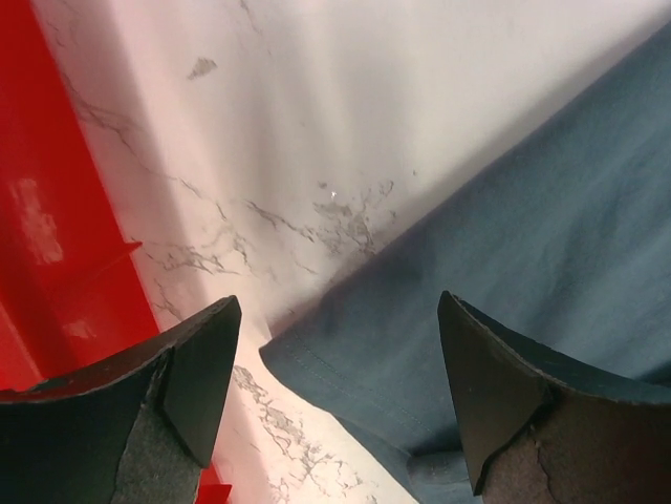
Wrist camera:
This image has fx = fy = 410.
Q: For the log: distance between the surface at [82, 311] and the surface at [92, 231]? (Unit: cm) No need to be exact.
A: 3 cm
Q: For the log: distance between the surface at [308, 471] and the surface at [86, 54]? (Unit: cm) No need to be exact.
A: 23 cm
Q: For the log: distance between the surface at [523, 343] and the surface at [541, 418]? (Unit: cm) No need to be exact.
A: 3 cm
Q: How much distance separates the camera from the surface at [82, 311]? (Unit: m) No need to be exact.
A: 0.14 m
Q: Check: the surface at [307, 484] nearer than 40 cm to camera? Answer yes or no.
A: yes
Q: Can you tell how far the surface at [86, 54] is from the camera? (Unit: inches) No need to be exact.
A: 6 in
